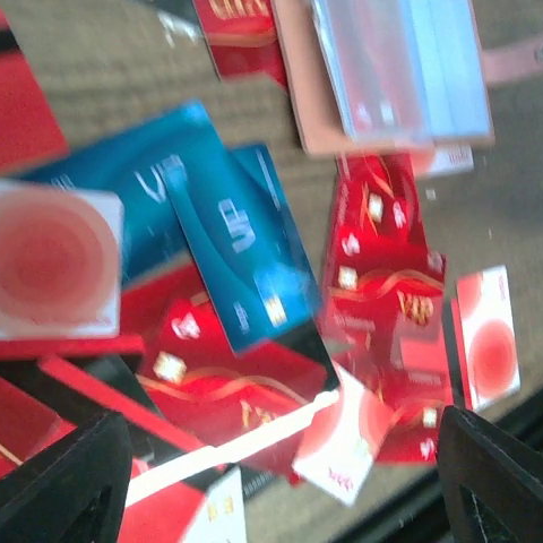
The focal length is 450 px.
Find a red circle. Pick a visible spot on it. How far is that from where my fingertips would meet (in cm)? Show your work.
Where the fingertips would meet: pixel (284, 436), depth ≈ 9.5 cm
Red circle: pixel (492, 355), depth ≈ 29.6 cm
Forward = object depth - fingertip depth = 29.6 - 9.5 = 20.1 cm
Right of the fingertips ≈ 14.1 cm
Down from the fingertips ≈ 1.9 cm
Total distance = √(forward² + right² + down²) = √(20.1² + 14.1² + 1.9²) = 24.6 cm
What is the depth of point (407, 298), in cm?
25.4
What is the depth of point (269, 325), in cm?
20.5
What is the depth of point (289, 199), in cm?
21.6
